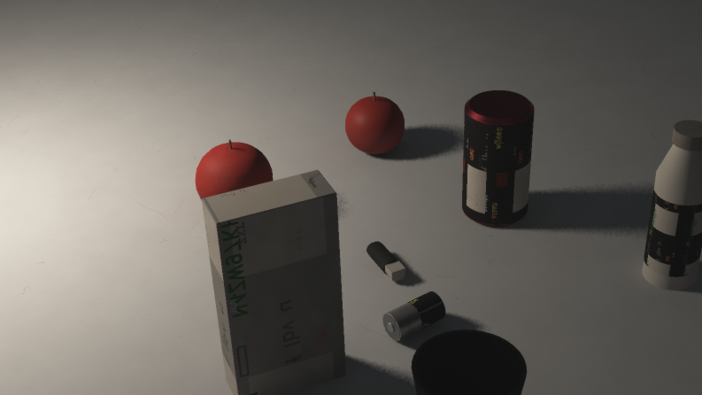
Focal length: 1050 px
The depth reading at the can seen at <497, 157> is 1.000 m.
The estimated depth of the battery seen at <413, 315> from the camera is 0.900 m.
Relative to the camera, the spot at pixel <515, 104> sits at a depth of 1.005 m.
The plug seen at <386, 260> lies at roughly 0.982 m from the camera.
